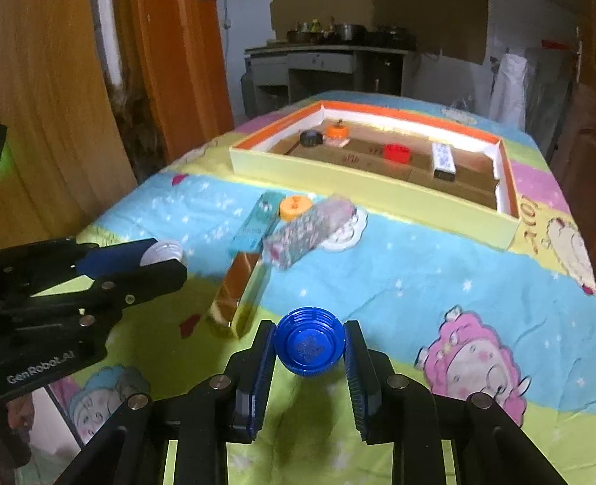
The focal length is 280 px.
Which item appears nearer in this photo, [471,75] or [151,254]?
[151,254]

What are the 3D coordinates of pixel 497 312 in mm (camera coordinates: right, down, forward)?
(136, 46, 151)

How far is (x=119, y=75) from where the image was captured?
1.031 ft

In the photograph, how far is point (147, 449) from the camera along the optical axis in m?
0.048

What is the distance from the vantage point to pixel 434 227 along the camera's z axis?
21.9cm

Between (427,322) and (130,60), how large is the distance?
1.568 ft

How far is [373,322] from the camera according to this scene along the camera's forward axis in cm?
16.0

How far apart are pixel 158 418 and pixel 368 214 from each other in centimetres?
21.6

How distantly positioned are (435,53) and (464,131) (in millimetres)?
1906

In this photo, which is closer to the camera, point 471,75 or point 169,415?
point 169,415

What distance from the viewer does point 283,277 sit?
194 millimetres

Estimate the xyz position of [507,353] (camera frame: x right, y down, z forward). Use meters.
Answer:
(0.130, 0.068, 0.128)

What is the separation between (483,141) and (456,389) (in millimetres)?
358

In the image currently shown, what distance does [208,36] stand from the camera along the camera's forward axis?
0.331m

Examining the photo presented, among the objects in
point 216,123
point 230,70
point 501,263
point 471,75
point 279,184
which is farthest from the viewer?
point 230,70

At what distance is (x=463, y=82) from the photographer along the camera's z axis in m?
1.555

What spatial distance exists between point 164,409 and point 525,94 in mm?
1679

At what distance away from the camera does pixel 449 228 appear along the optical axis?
21.1cm

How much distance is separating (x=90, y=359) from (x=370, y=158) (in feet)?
1.038

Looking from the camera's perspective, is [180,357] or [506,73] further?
[506,73]

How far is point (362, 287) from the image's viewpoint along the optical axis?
18.1cm

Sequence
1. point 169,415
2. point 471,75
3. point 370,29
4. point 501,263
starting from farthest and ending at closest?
point 370,29 → point 471,75 → point 501,263 → point 169,415

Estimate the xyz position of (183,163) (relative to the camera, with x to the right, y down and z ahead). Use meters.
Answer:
(-0.163, -0.112, 0.361)
